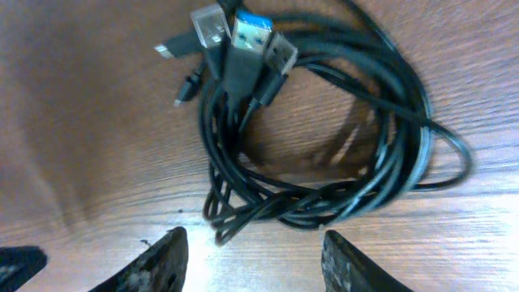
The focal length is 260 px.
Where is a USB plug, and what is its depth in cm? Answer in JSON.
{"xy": [208, 17], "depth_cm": 10.7}
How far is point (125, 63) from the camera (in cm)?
18.0
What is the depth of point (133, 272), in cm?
6.1
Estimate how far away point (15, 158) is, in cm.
26.7
